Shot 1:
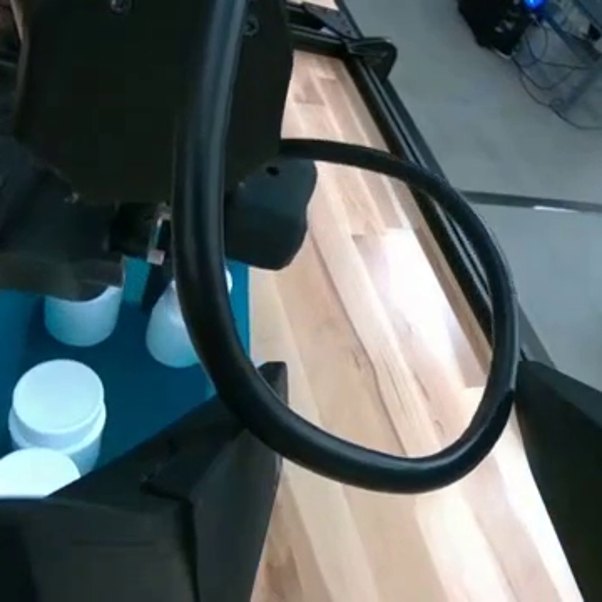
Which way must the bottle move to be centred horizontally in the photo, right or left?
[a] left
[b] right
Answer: b
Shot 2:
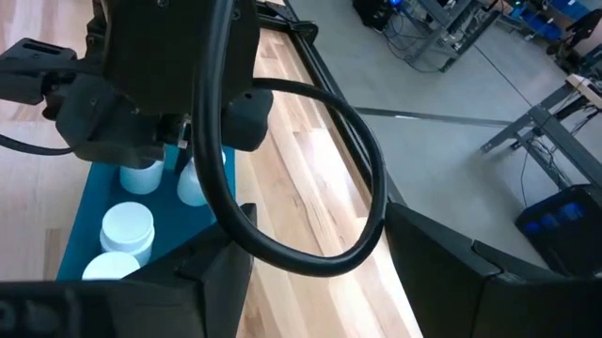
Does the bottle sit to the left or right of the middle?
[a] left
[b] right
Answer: a
